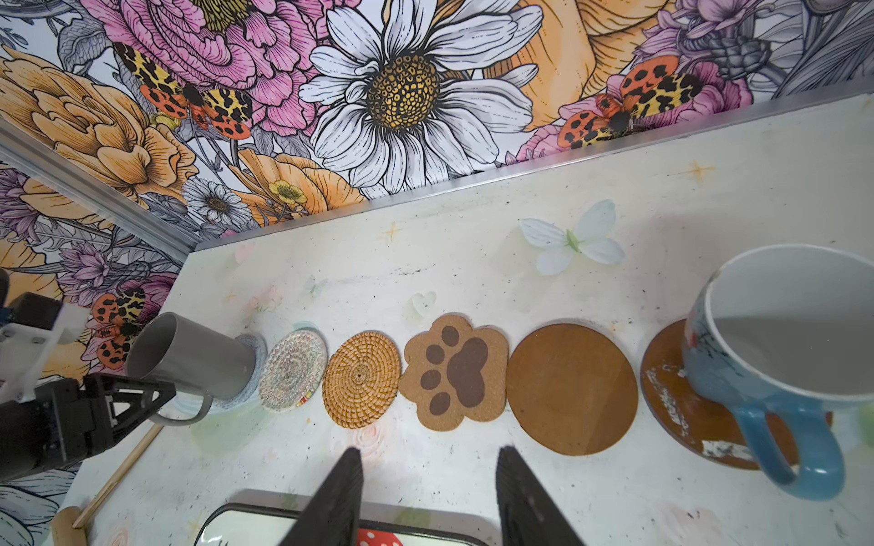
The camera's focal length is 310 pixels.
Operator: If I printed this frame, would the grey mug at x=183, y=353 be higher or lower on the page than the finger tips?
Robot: Higher
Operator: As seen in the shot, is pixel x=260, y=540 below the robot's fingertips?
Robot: Yes
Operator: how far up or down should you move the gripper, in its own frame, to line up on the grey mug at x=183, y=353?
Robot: Down by 13.6 centimeters
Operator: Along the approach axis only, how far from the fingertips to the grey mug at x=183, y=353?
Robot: 23.0 centimeters
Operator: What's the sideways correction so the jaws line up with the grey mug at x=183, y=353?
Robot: Left by 28.3 centimeters
